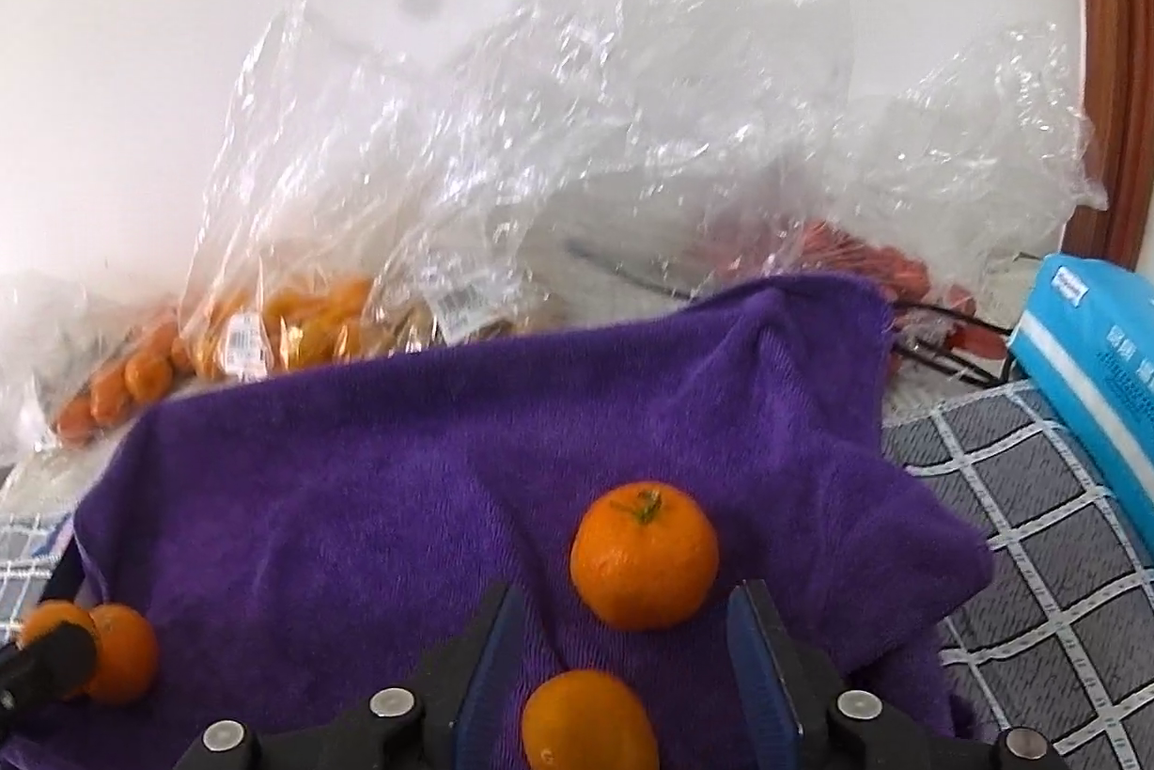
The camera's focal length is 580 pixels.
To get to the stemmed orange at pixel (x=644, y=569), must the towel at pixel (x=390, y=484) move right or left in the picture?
right
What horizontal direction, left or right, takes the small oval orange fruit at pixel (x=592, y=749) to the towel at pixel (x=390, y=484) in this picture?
left
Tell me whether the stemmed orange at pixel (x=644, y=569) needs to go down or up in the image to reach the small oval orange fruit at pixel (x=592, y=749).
down
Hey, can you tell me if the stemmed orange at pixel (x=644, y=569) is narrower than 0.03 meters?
no
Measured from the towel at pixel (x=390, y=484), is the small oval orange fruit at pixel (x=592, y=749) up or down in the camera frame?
down
